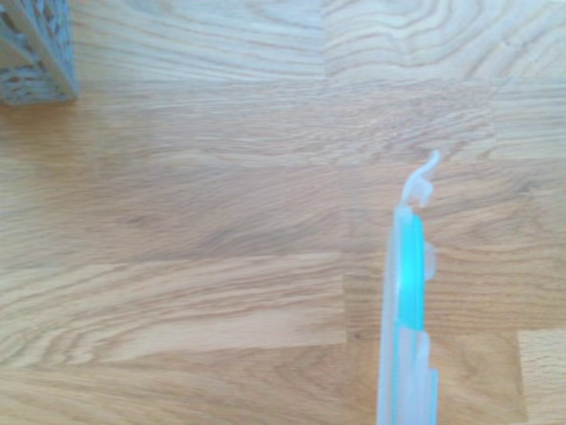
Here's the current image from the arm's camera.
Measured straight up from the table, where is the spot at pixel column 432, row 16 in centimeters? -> 0.0 centimeters
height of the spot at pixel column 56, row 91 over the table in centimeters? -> 1.6 centimeters
